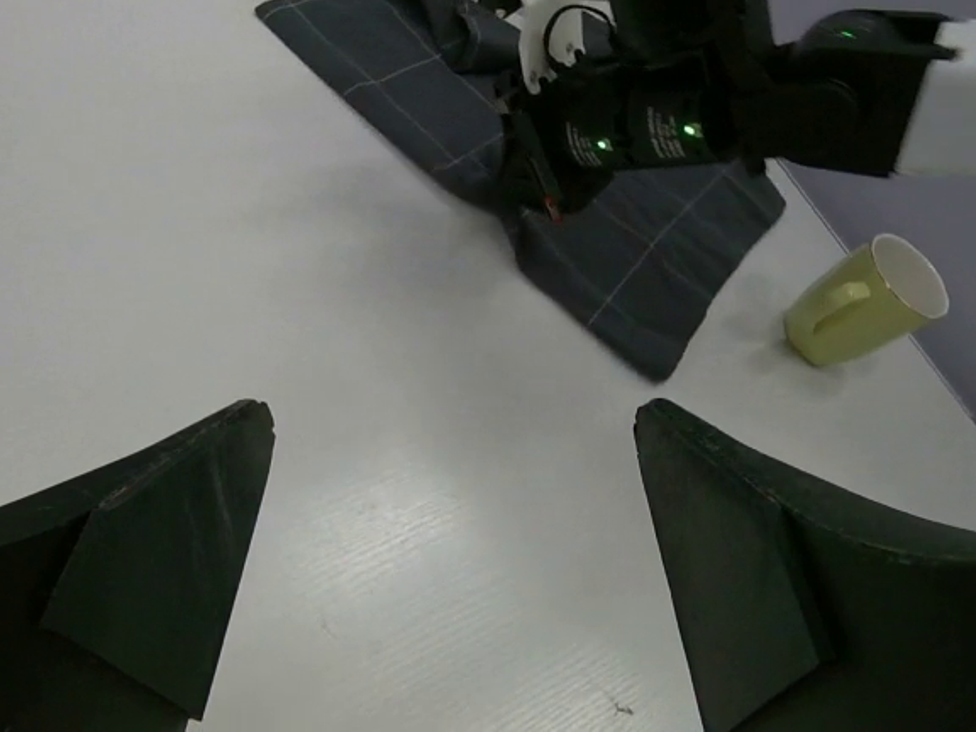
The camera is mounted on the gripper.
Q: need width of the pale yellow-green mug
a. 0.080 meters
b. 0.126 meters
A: a. 0.080 meters
